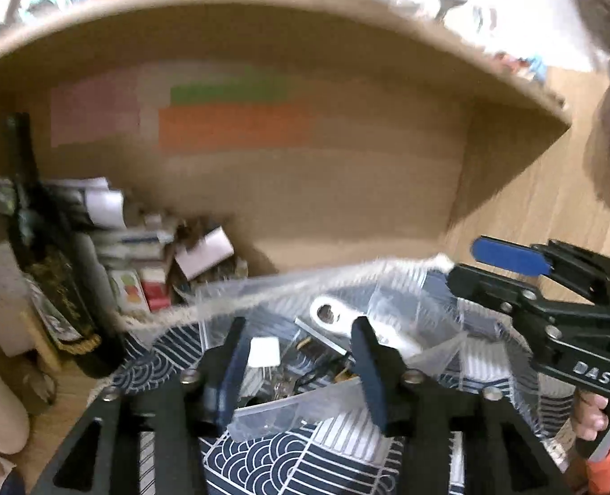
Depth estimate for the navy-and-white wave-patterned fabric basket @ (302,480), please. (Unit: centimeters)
17.5
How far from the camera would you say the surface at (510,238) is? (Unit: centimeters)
37.4
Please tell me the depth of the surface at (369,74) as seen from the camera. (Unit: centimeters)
34.0
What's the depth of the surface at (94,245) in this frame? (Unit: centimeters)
23.4
